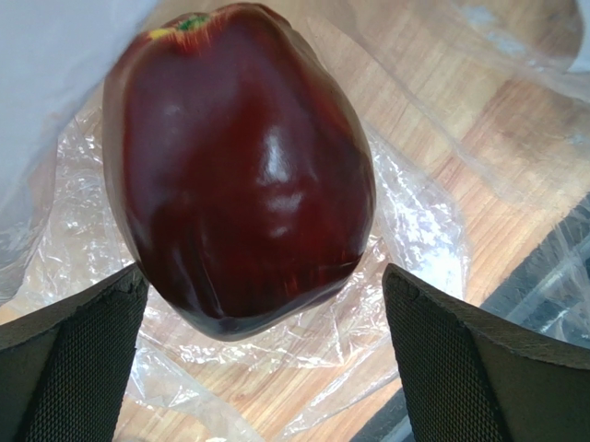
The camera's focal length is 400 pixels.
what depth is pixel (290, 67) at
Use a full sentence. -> The distance between the lens and pixel (290, 67) is 10.3 cm.
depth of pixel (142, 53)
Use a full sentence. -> In this image, the depth of pixel (142, 53) is roughly 10.2 cm.
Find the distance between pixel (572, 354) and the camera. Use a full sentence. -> The estimated depth of pixel (572, 354) from the camera is 7.7 cm.
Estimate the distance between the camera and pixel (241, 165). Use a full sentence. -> The distance between the camera and pixel (241, 165) comes out to 10.2 cm.
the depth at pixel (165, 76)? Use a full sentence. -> Measured from the camera, pixel (165, 76) is 10.0 cm away.
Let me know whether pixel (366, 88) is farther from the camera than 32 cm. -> Nope.
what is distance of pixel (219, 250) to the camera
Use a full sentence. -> From the lens, pixel (219, 250) is about 10.7 cm away.
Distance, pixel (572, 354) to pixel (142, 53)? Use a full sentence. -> Pixel (572, 354) and pixel (142, 53) sit about 11.8 cm from each other.
